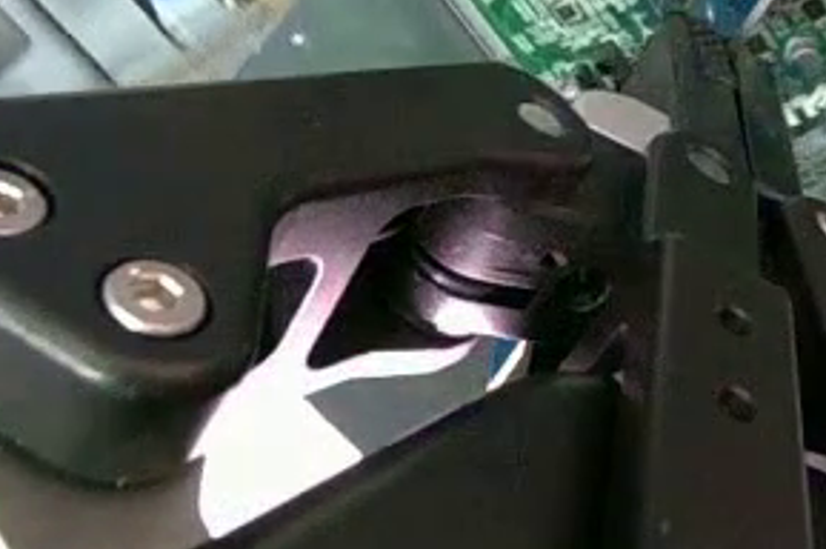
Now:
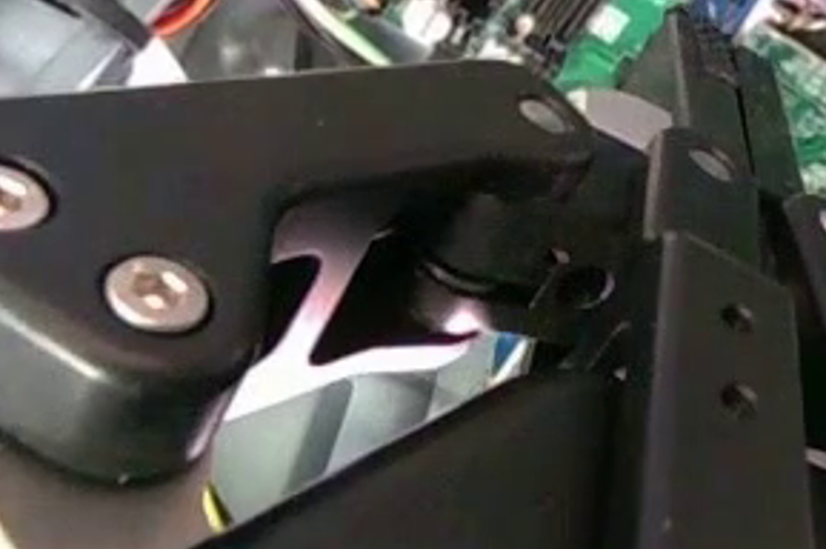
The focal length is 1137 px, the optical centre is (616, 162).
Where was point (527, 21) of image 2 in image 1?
out of view
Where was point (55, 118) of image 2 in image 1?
on the gripper
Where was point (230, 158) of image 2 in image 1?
on the gripper
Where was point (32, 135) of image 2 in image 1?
on the gripper
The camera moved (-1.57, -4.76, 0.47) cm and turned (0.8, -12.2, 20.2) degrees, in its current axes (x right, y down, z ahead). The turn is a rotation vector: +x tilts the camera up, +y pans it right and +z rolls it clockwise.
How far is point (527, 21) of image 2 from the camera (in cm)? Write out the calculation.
Match in image 1: out of view, so can't triangulate
Estimated depth ≈ 26.4 cm
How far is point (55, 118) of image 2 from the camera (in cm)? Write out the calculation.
Match in image 1: it moves with the camera, so can't triangulate
Estimated depth ≈ 8.4 cm
